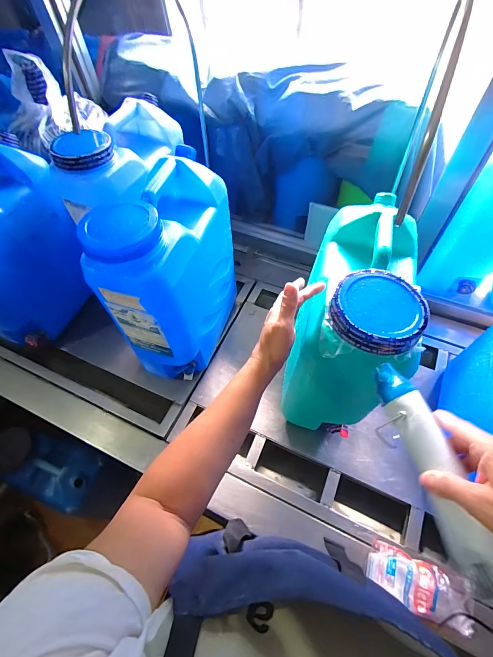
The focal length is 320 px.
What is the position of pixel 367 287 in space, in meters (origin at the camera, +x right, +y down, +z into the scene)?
(0.165, -0.056, 0.440)

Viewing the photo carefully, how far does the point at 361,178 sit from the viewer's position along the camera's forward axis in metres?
0.824

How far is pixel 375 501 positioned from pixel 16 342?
1.007m

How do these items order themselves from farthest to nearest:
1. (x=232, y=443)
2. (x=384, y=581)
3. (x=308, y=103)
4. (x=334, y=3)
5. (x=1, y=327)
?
(x=334, y=3)
(x=1, y=327)
(x=308, y=103)
(x=384, y=581)
(x=232, y=443)

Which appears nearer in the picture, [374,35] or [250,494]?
[250,494]

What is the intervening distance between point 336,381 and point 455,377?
35.0 centimetres

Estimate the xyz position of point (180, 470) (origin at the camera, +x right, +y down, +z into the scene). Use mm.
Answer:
(-70, 152, 345)

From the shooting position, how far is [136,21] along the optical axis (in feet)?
3.254

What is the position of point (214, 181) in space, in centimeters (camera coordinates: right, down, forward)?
(-6.2, -28.8, 63.2)

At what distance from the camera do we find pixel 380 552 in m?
0.608

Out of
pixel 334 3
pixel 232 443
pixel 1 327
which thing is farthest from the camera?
pixel 334 3

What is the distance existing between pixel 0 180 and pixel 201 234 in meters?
0.502

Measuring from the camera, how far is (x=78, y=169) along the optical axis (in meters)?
0.640

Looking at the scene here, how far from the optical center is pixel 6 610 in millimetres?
198

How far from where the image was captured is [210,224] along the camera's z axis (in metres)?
0.629

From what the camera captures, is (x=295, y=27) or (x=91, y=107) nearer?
(x=91, y=107)

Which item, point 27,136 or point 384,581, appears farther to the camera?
point 27,136

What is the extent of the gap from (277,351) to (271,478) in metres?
0.431

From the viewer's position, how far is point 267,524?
0.672 m

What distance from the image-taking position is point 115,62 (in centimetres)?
95.6

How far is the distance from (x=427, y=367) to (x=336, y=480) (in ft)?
1.295

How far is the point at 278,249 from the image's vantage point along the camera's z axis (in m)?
1.120

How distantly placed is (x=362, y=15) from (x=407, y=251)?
0.840 m
